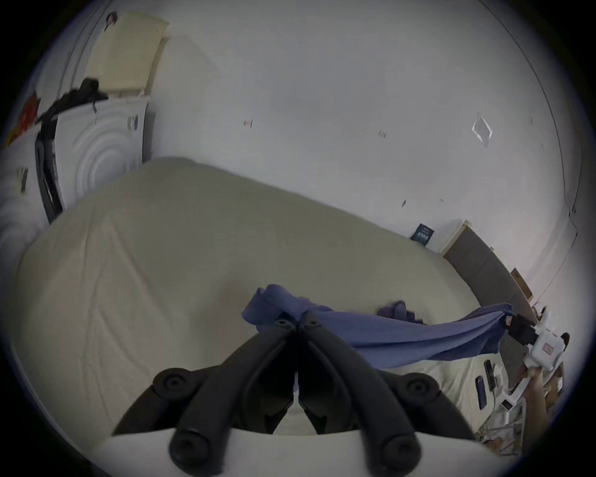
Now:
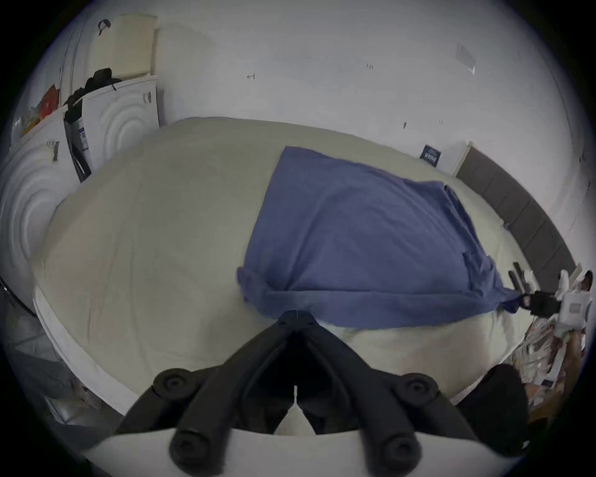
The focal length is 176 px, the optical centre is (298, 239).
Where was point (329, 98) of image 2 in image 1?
[328, 167]
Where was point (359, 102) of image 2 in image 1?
[360, 175]
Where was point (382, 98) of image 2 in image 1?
[386, 174]
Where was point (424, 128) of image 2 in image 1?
[422, 208]
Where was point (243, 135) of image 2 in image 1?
[218, 213]
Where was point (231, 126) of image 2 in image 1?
[211, 187]
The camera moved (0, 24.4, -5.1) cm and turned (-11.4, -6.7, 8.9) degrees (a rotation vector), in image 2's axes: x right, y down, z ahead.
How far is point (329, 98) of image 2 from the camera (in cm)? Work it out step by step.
Match in image 1: (328, 167)
Lens distortion: too large to triangulate
Depth ≈ 78.6 cm
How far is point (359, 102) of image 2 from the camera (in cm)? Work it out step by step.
Match in image 1: (360, 175)
Lens distortion: too large to triangulate
Depth ≈ 78.4 cm
